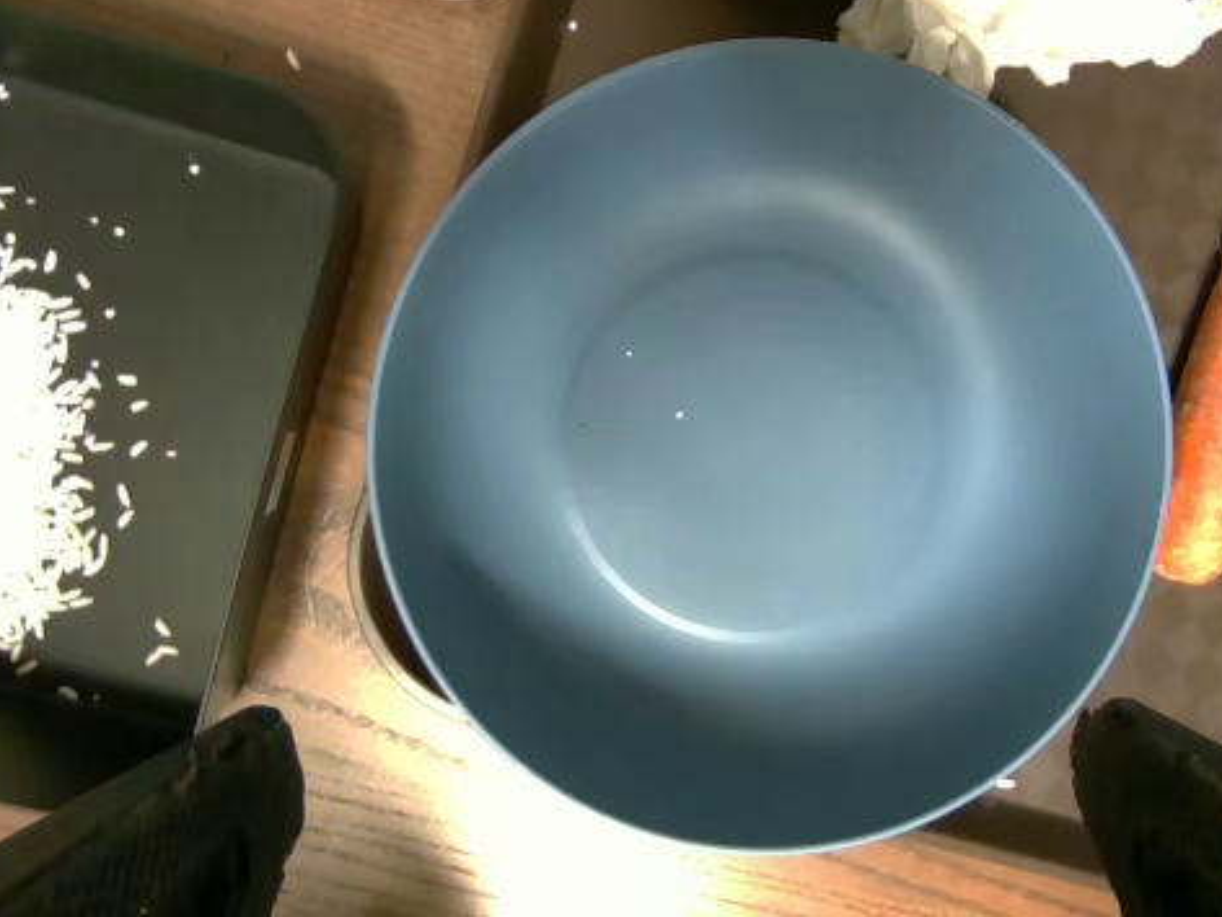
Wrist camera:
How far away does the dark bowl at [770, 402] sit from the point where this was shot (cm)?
Roughly 25.2 cm from the viewpoint.
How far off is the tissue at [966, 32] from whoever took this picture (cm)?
Roughly 23.4 cm from the viewpoint.
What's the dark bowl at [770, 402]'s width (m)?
That'd be about 0.197 m.
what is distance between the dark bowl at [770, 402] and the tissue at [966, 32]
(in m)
That's roughly 0.117 m.
